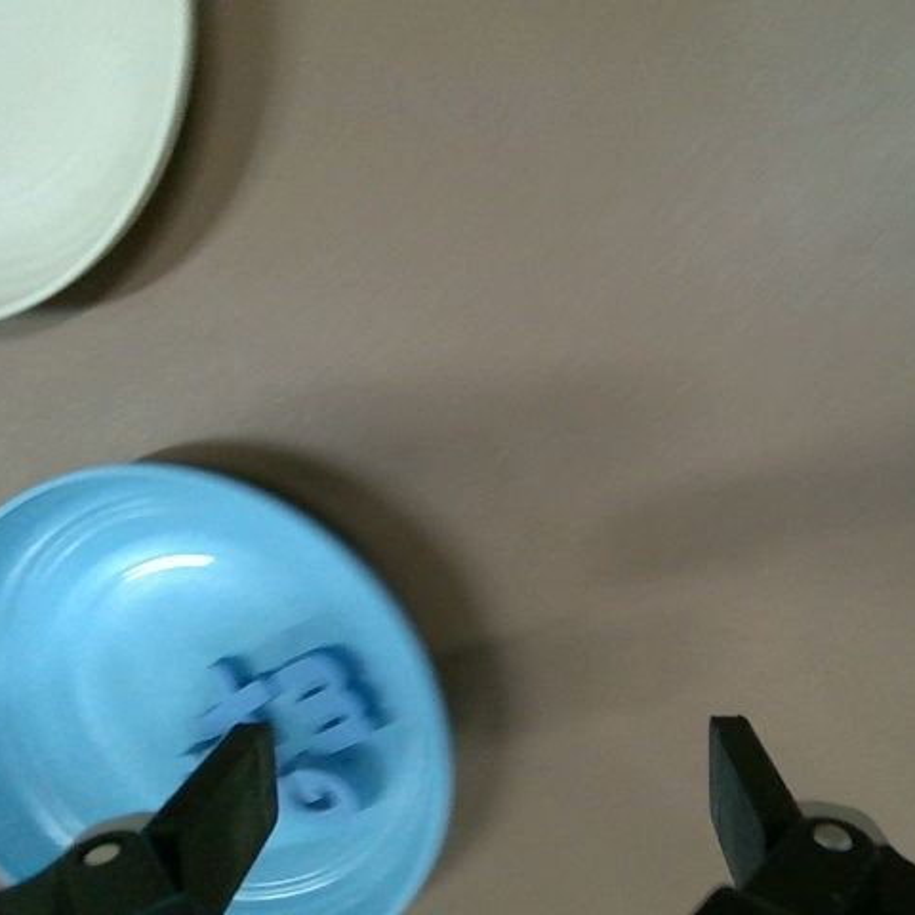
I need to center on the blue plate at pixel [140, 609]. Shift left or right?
left
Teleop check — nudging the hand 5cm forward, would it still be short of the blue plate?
yes
